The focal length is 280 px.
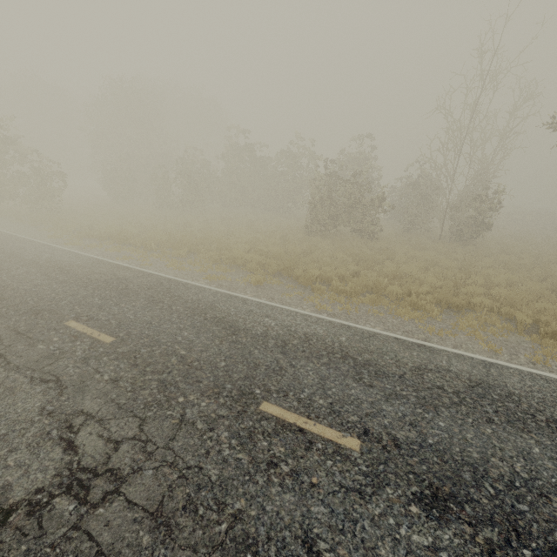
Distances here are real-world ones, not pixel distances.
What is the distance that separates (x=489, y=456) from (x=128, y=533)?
4.42m

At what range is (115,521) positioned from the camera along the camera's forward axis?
2830 mm

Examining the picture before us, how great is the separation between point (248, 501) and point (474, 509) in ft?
8.24

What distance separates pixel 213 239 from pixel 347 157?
15329mm

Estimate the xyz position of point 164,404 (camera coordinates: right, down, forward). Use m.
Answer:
(-1.73, 1.91, 4.24)

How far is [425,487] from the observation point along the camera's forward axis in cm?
329

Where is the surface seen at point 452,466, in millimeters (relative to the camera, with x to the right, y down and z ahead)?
(2221, 2399, 3562)

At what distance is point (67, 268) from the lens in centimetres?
961

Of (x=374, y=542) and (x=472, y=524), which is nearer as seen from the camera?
(x=374, y=542)

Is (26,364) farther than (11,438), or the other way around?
(26,364)

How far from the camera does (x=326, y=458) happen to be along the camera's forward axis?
3.56m

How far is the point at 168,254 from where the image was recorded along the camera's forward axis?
12.7m

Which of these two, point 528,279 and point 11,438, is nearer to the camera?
point 11,438

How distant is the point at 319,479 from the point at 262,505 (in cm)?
73

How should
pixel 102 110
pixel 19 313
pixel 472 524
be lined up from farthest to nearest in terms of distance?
pixel 102 110 > pixel 19 313 > pixel 472 524

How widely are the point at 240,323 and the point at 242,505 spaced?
402cm

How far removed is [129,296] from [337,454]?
6.70m

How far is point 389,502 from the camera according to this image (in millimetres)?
3113

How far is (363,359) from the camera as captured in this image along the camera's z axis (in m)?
5.69

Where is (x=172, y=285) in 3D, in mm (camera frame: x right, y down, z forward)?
(-3349, 234, 8820)

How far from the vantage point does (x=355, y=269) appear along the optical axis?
1193cm

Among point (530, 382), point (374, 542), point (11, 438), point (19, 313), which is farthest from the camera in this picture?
point (19, 313)
